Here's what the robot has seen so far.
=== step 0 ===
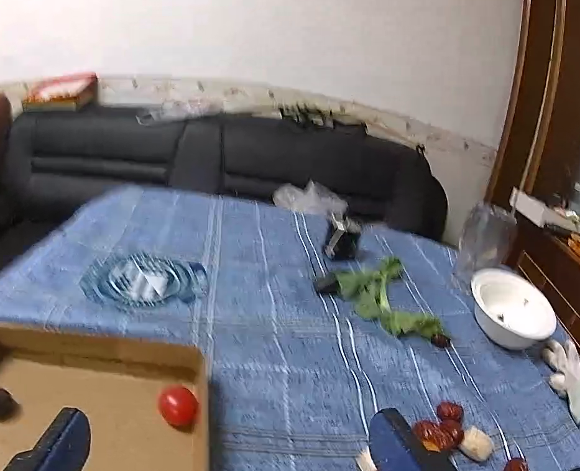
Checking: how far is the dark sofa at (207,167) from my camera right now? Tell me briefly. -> It's about 1344 millimetres away.
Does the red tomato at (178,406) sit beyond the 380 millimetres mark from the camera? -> Nope.
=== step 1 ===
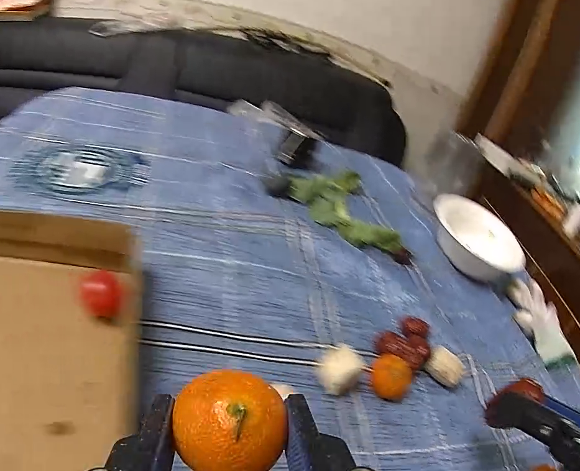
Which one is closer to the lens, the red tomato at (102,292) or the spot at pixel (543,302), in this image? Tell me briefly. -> Closer: the red tomato at (102,292)
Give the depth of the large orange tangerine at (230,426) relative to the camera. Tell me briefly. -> Estimated at 92 millimetres.
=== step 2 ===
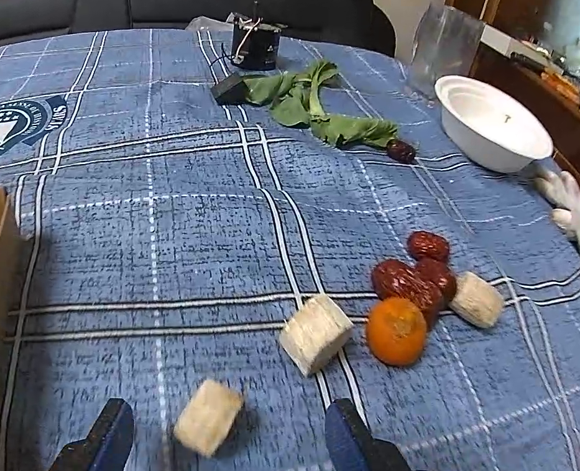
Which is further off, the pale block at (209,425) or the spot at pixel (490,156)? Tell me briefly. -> The spot at pixel (490,156) lies farther out.
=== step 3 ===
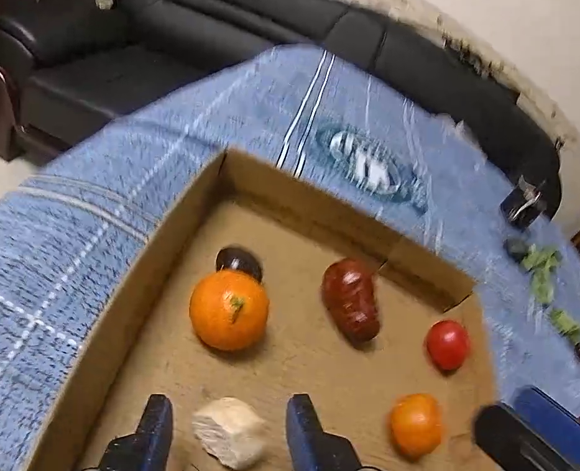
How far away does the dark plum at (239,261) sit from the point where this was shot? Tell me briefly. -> Depth: 187 millimetres.
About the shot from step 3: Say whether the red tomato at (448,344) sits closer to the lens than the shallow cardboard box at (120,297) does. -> Nope.
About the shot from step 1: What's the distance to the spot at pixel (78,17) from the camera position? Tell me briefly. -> I'd estimate 1221 millimetres.
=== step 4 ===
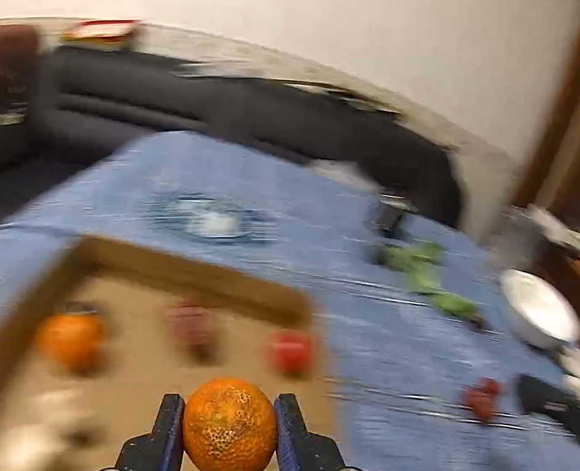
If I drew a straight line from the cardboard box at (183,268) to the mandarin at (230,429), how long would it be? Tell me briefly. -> Roughly 212 millimetres in a straight line.
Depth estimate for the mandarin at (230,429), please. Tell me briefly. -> Looks like 95 millimetres.
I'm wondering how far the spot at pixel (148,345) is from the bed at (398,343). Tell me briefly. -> ~240 millimetres
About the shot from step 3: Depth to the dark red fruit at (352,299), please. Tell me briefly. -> The dark red fruit at (352,299) sits about 205 millimetres away.
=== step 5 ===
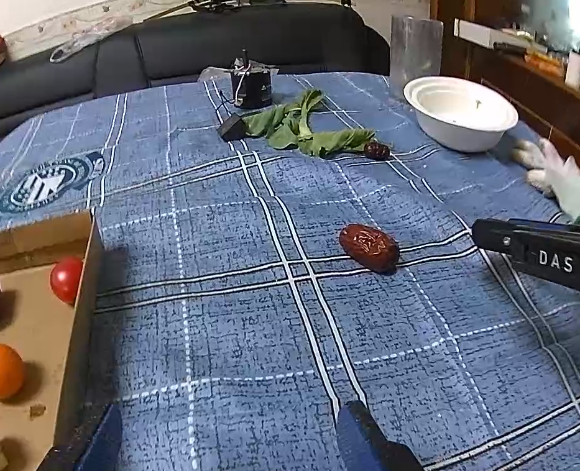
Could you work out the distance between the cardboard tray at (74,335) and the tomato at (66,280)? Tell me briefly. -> I get 61 millimetres.
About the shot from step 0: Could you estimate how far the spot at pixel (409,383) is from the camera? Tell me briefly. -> Roughly 367 millimetres.
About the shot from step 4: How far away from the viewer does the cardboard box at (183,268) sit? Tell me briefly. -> The cardboard box at (183,268) sits about 294 millimetres away.
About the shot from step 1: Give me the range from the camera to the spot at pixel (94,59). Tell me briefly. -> Somewhere near 1116 millimetres.
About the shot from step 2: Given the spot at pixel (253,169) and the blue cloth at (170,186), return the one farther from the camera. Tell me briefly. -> It's the spot at pixel (253,169).
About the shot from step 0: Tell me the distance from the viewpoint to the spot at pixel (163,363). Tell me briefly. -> It's roughly 292 millimetres from the lens.
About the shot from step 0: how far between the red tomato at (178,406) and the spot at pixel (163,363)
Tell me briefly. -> Looks like 52 millimetres.
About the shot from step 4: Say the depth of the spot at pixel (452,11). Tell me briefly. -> It's 1360 millimetres away.
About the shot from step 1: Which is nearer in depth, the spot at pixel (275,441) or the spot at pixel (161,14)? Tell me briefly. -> The spot at pixel (275,441), it seems.
